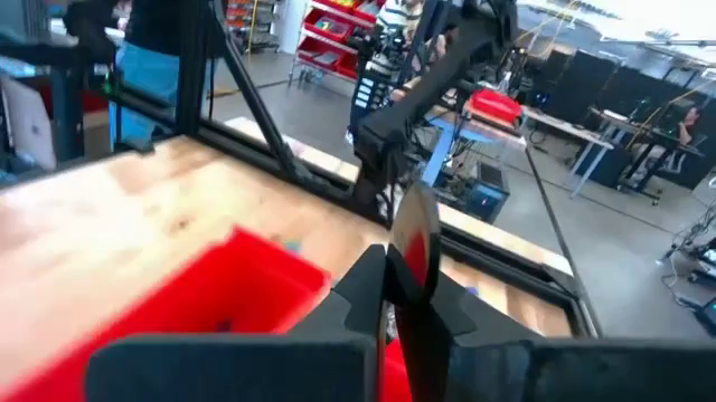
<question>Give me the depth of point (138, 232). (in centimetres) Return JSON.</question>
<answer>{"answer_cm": 43.3}</answer>
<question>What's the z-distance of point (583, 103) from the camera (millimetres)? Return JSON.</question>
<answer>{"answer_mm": 4772}</answer>
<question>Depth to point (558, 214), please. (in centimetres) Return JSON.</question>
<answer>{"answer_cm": 383.3}</answer>
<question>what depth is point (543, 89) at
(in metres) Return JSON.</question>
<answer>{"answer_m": 4.864}</answer>
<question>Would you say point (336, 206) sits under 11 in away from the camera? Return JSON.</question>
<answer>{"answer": false}</answer>
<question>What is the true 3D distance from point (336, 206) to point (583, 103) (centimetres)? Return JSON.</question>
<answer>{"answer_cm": 529.2}</answer>
